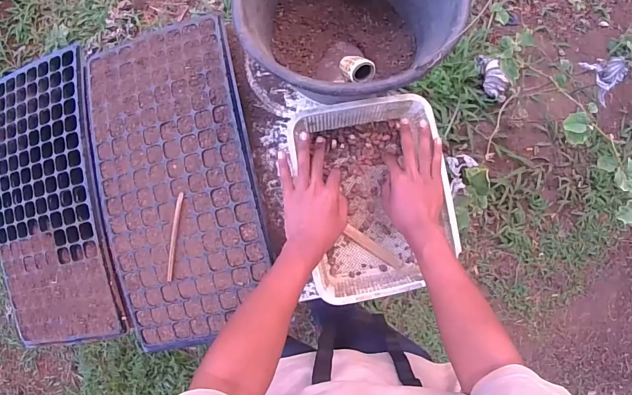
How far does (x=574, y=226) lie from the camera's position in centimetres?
133.2

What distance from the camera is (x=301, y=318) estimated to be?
135.4 cm

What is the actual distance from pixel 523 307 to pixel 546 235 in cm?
28.3

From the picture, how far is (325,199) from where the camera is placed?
56.3cm

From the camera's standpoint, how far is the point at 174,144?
632 millimetres

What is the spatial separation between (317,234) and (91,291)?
424 millimetres

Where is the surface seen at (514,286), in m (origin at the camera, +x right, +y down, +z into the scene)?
(0.708, 0.333, 1.335)

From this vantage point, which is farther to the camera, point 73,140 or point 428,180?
point 73,140

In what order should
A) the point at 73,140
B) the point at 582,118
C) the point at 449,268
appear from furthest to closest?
the point at 73,140, the point at 582,118, the point at 449,268

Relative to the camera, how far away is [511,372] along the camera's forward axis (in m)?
0.340

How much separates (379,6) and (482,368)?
598 mm

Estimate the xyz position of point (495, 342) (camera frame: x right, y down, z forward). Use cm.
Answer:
(18.0, 15.3, 37.5)

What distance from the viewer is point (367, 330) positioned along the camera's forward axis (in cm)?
75.2

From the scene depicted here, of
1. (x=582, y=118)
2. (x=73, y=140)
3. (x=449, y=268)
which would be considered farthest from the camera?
(x=73, y=140)

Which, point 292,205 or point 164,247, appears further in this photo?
point 164,247

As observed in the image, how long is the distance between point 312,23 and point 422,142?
27.4cm

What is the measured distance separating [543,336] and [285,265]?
1347mm

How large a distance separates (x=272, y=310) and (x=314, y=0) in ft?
1.626

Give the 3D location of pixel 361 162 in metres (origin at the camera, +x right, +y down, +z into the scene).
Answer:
(0.074, -0.056, 0.664)

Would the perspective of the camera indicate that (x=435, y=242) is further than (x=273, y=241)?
No

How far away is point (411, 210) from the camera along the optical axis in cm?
55.5

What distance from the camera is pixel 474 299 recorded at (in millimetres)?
420

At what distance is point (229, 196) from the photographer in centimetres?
63.1
